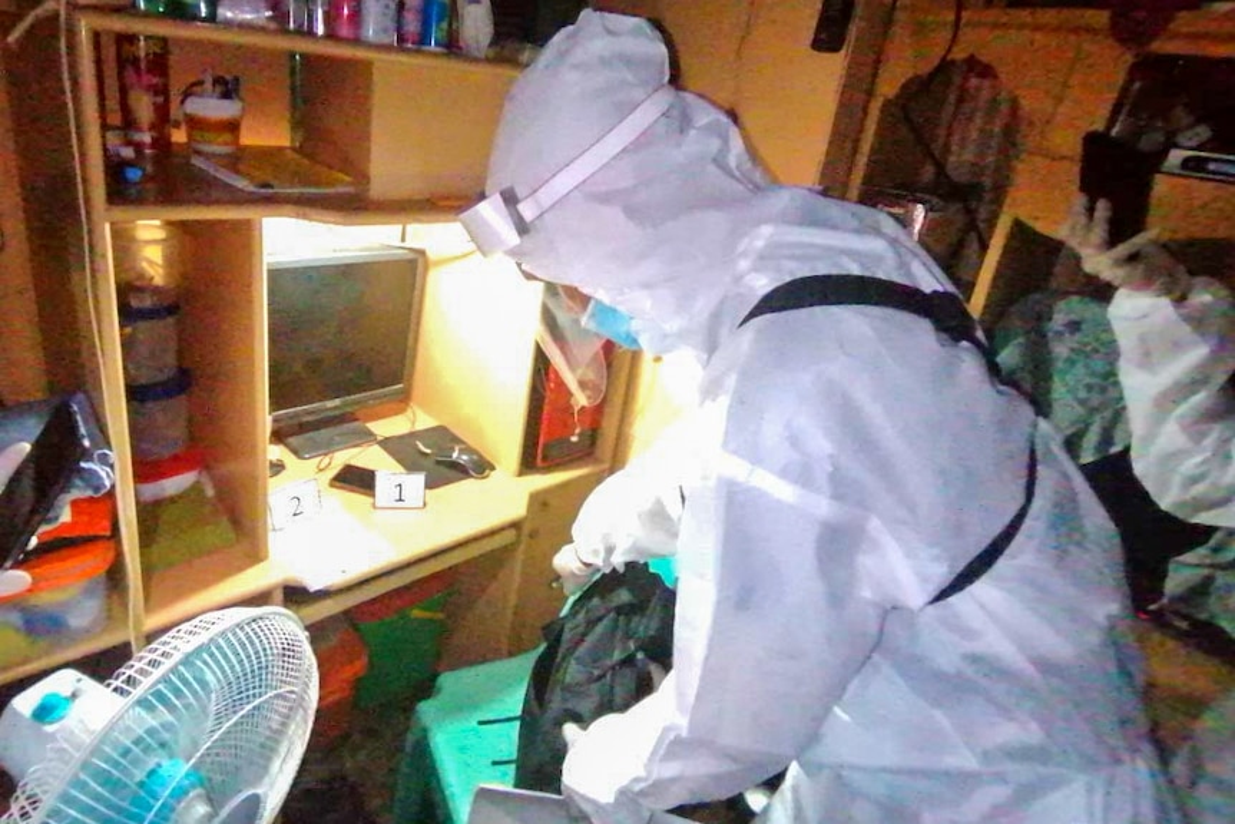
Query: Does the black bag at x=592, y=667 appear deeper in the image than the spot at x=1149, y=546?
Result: yes
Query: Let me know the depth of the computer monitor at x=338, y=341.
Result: about 175.6 centimetres
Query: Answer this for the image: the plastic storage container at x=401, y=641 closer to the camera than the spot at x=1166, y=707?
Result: no
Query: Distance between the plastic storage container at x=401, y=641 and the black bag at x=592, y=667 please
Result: about 65.5 centimetres
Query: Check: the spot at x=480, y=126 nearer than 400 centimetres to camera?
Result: yes
